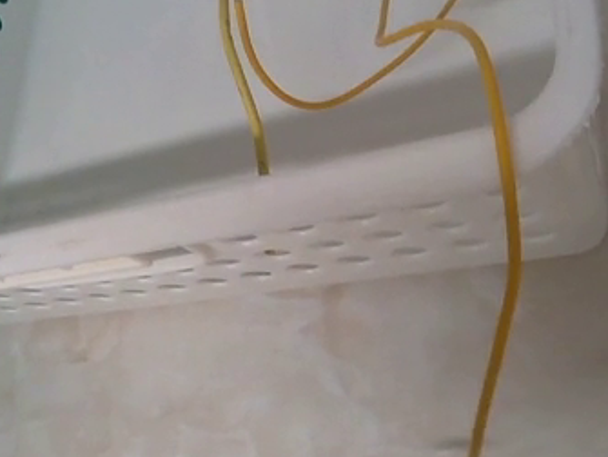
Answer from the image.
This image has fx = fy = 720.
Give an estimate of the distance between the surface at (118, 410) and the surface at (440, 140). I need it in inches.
approximately 6.4 inches
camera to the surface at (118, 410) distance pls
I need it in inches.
approximately 9.2 inches
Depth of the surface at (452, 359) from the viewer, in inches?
approximately 7.3 inches
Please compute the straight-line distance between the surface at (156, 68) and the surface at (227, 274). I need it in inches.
approximately 4.6 inches
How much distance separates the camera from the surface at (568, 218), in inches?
approximately 5.7 inches
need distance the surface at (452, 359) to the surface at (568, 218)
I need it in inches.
approximately 2.2 inches
